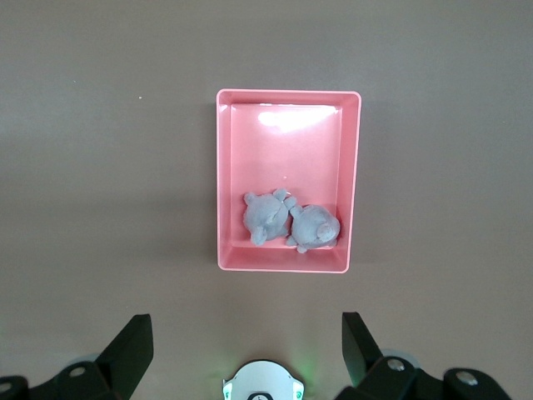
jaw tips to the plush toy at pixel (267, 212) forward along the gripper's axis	0.448 m
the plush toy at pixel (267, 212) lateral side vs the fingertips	right
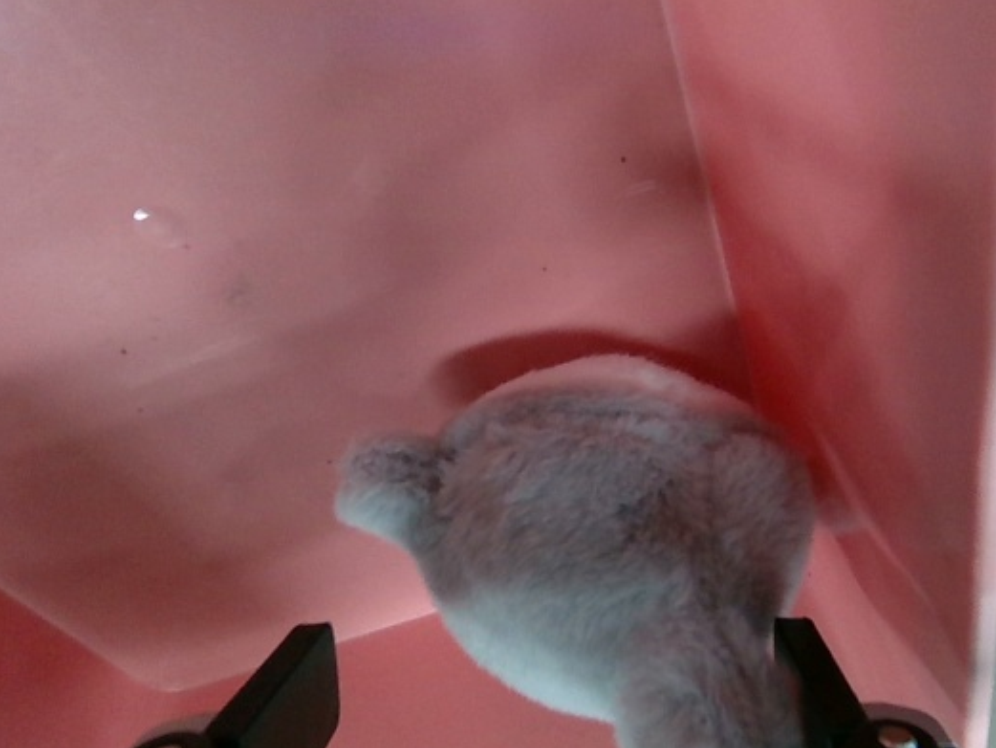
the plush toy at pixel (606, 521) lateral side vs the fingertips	right
